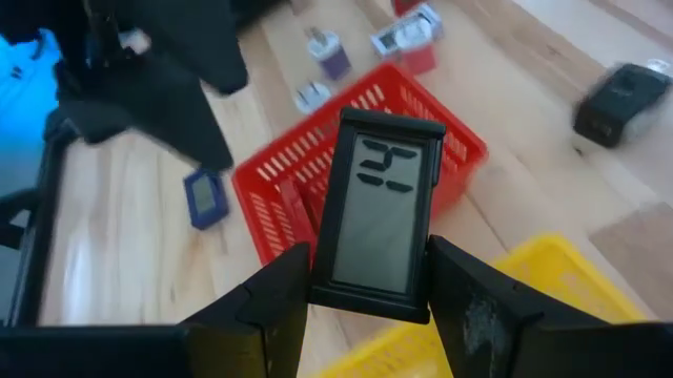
lens-to-small black clock distance (centimetres) = 10.4
the small black clock breadth (centimetres) = 3.2
longest extent of the small black clock (centimetres) = 6.1
